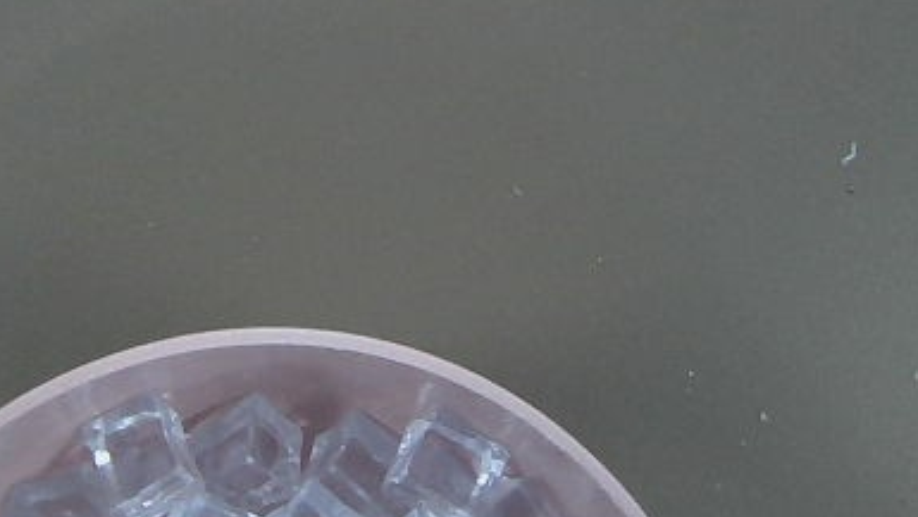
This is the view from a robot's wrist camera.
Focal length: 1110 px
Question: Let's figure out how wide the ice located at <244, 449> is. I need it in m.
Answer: 0.028m

